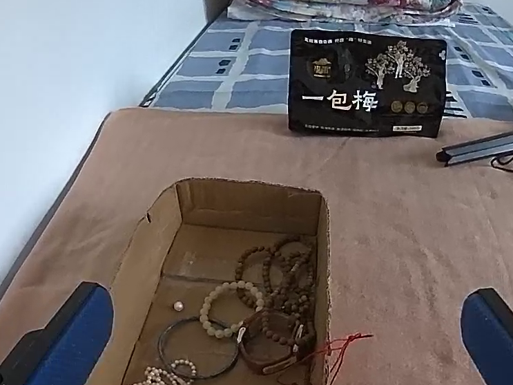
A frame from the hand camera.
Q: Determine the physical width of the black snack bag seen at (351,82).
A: 5.9 inches
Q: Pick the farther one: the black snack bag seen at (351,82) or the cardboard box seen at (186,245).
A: The black snack bag
